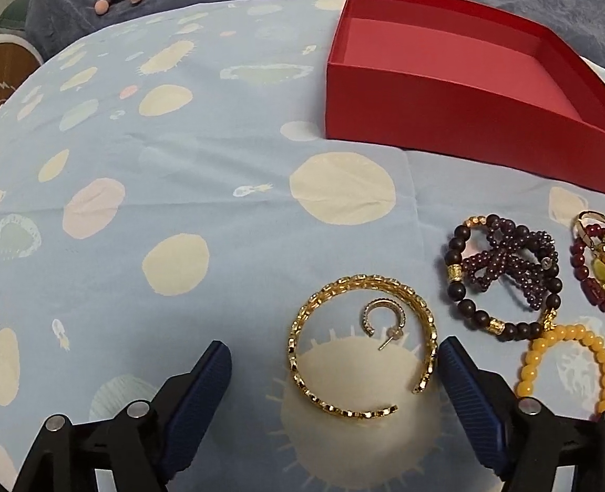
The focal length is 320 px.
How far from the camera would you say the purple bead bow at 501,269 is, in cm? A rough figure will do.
12cm

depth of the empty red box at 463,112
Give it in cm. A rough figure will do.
14cm

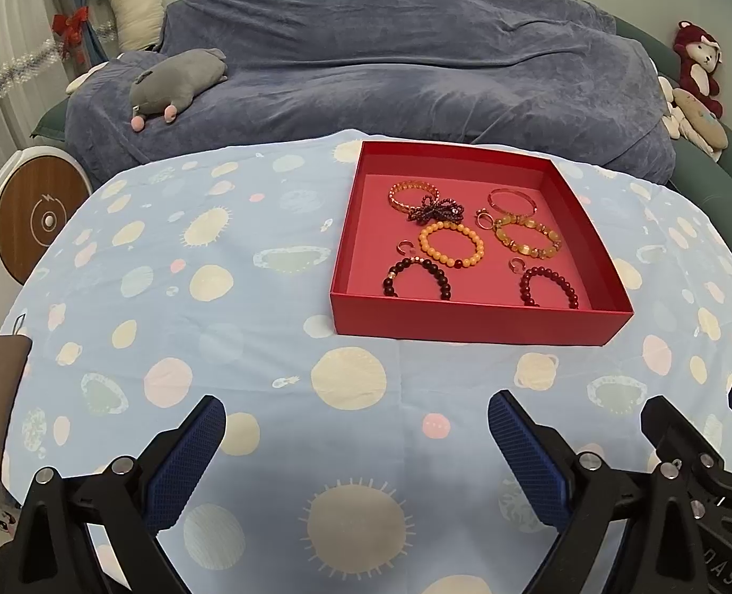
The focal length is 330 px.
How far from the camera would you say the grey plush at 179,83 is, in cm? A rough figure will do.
75cm

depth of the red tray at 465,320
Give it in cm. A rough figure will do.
22cm

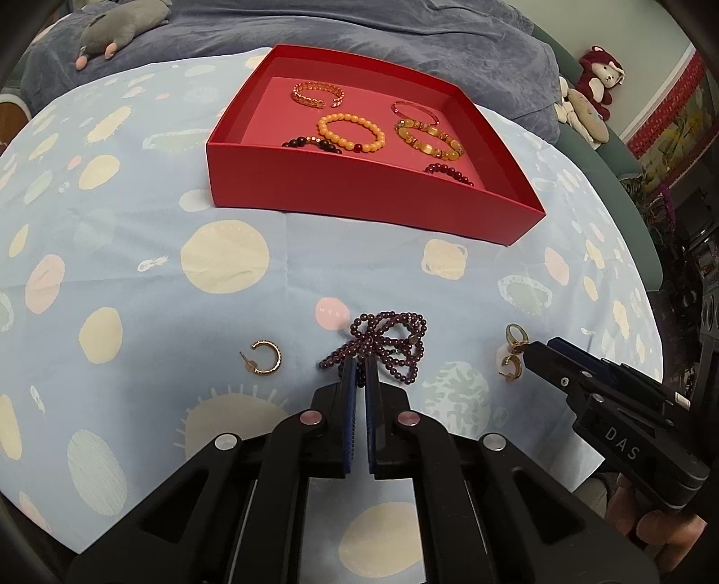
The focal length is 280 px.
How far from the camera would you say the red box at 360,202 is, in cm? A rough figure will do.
17cm

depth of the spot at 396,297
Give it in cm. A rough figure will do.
17cm

